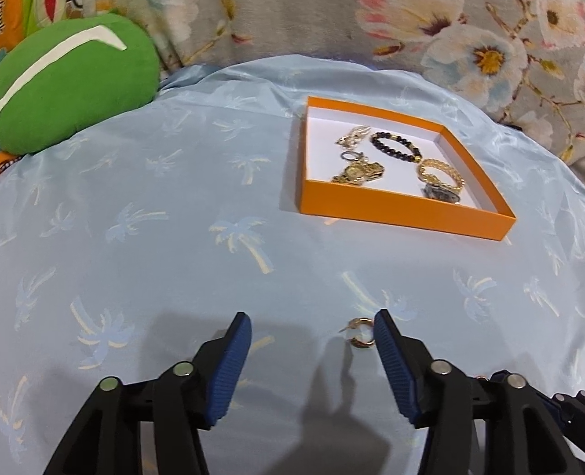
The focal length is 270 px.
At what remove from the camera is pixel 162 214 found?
0.623 ft

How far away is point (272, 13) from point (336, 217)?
39.3cm

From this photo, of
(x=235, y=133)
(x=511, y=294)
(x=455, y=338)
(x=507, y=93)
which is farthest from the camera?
(x=507, y=93)

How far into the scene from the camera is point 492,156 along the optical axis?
0.33 m

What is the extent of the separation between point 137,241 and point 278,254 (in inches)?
3.97

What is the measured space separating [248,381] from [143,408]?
60mm

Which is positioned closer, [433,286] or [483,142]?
[433,286]

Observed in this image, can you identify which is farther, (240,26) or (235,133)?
(240,26)

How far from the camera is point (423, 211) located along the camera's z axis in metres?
0.20

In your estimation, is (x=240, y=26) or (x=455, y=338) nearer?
(x=455, y=338)

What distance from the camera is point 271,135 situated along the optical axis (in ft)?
0.97

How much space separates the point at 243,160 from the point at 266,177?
0.120 ft

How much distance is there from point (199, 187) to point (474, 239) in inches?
9.84

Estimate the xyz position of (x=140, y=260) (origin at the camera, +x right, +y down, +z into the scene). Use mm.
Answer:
(-100, 14, 159)

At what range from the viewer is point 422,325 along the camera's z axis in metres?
0.15

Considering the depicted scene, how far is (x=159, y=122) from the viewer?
295 mm

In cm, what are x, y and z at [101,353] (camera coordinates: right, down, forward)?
(-10.6, 6.2, 11.1)

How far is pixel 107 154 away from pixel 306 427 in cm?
31.7

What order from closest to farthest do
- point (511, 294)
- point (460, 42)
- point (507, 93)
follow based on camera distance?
point (511, 294)
point (460, 42)
point (507, 93)

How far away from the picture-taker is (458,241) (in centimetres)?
20.4

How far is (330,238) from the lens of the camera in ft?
0.62

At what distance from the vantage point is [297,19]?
0.35m

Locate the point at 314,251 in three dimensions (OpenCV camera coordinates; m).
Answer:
(0.015, 0.009, 0.180)
